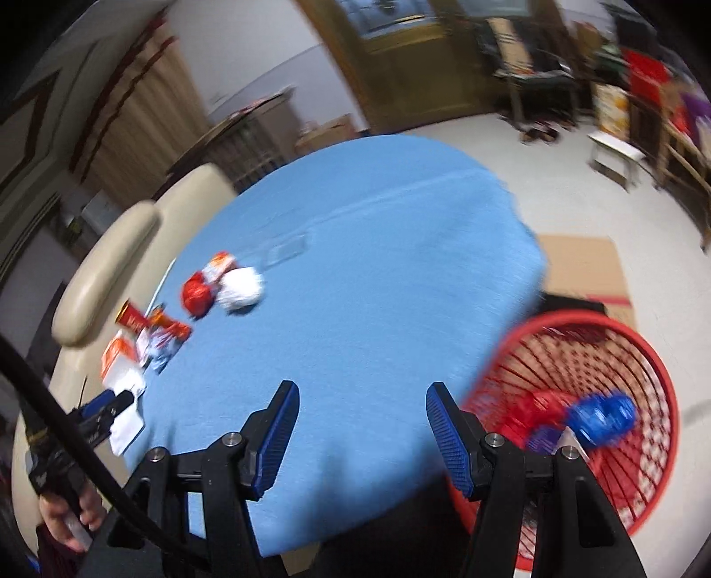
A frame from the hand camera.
<question>Quick sanity check: the spot at pixel <196, 162> more than 0.8 m out from the camera? Answer yes or no.</question>
<answer>Yes</answer>
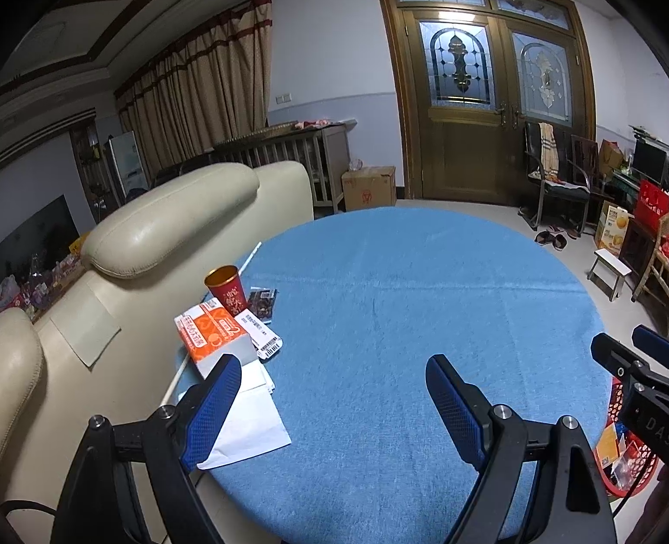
<question>Quick sanity check: the spot at pixel <341, 164> more than 1 m out from the camera? Answer yes or no.</question>
<answer>Yes</answer>
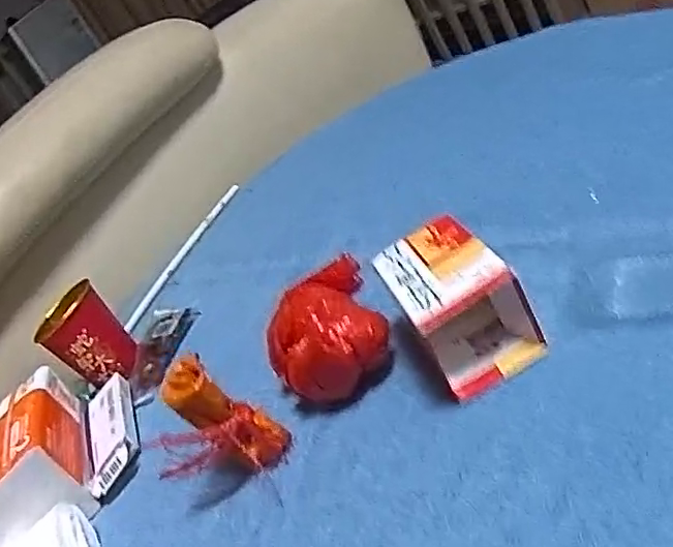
<question>Quick sanity check: the spot at pixel <632, 452> more than 0.15 m out from the camera? Answer yes or no.</question>
<answer>Yes</answer>
